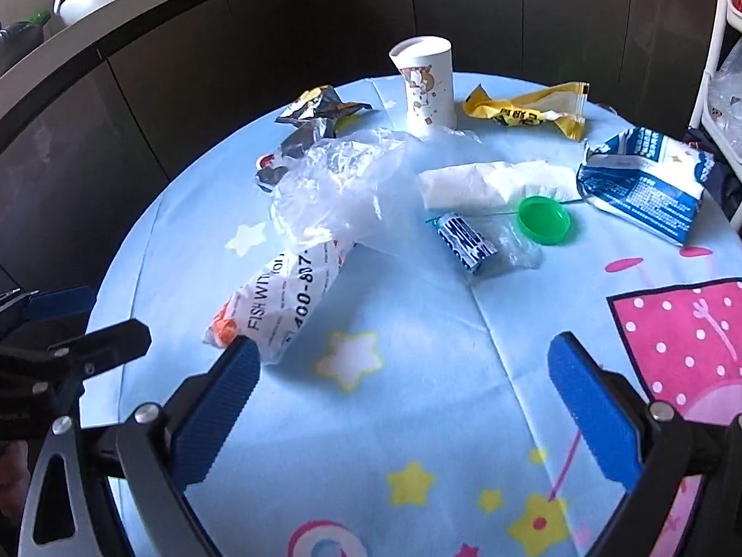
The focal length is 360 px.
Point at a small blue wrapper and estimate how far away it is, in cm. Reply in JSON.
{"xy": [466, 244], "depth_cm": 21.4}
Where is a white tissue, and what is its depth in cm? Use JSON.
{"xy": [492, 186], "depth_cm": 24.8}
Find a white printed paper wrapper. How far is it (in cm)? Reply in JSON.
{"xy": [283, 296], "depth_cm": 18.3}
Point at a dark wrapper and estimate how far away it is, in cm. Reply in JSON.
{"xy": [321, 107], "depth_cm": 32.9}
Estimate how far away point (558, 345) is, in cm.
10.3
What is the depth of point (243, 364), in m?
0.098
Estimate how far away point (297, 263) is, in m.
0.195
